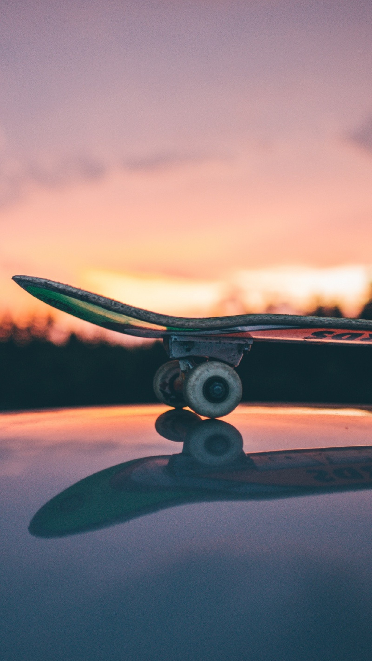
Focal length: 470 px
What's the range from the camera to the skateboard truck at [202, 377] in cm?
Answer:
39.9 centimetres.
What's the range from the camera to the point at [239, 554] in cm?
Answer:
17.9 centimetres.
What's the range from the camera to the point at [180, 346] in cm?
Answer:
42.9 centimetres.
